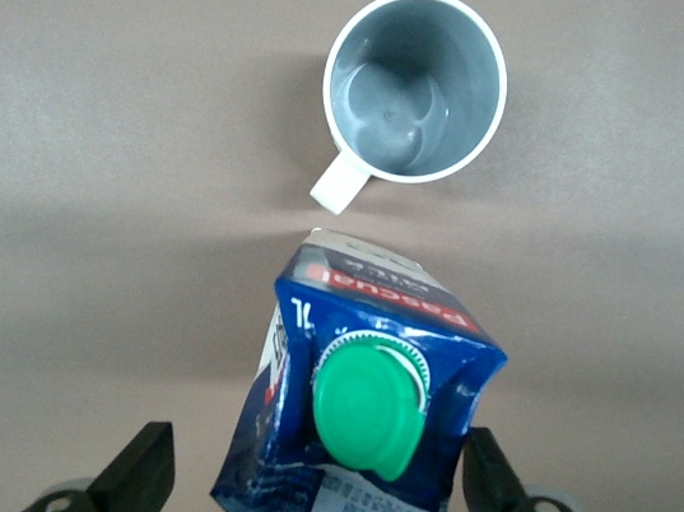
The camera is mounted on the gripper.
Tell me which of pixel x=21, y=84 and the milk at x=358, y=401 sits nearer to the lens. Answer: the milk at x=358, y=401
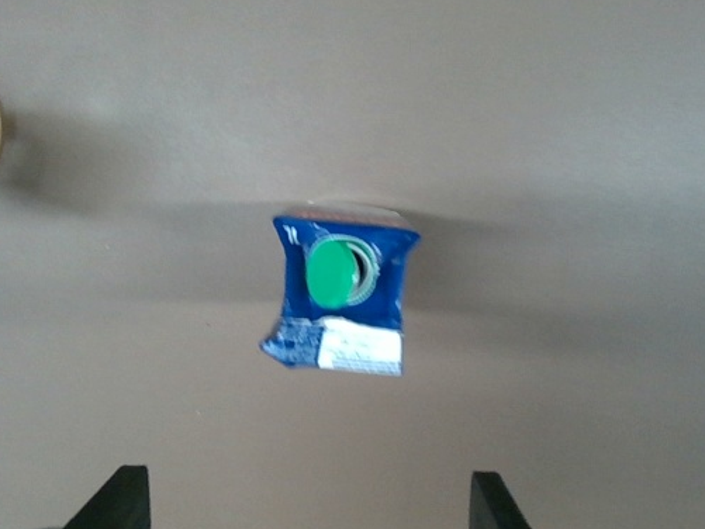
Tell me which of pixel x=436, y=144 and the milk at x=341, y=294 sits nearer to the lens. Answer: the milk at x=341, y=294
